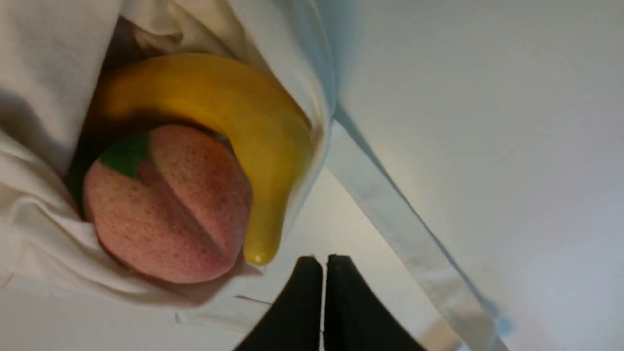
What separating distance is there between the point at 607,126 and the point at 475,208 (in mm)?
75

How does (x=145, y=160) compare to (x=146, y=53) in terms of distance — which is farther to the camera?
(x=146, y=53)

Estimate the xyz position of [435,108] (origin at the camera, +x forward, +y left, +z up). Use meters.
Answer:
(0.232, -0.064, 0.038)

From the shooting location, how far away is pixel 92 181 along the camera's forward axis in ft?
0.63

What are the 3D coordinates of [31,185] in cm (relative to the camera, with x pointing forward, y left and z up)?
(17.9, 11.5, -0.2)

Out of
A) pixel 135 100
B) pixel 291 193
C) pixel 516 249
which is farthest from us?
pixel 516 249

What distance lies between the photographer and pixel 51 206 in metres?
0.18

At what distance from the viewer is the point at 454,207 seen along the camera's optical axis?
9.79 inches

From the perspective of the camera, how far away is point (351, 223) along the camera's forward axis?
10.40 inches

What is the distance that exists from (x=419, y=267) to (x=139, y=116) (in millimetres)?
178

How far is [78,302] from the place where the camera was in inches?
13.00

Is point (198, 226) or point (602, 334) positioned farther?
point (602, 334)

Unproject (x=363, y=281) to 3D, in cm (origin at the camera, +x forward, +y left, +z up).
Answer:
(9.8, -1.1, -2.2)

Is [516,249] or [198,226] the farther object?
[516,249]

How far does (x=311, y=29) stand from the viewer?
207 millimetres

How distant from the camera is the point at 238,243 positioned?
0.682 feet

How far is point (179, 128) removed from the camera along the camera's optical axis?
206 mm

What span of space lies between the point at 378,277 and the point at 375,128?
0.10 meters

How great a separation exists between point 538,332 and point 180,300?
20.8 cm

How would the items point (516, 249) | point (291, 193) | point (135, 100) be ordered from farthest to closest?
point (516, 249), point (135, 100), point (291, 193)

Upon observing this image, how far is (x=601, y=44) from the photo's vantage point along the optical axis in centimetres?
20.9

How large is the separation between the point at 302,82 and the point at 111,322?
0.26 metres

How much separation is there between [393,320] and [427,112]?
0.550ft
